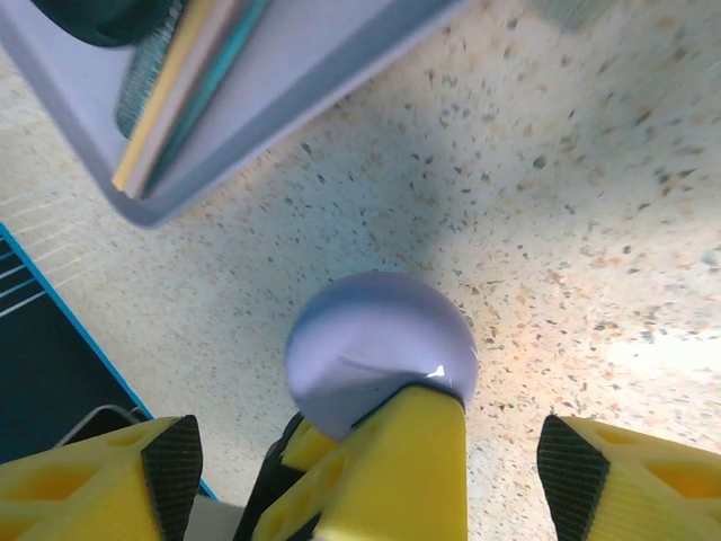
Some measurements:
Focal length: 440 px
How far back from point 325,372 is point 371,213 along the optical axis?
4.9 cm.
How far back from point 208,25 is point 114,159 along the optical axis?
8.9 cm.
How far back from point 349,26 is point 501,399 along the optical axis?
4.7 cm.
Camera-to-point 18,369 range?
48.8 cm.
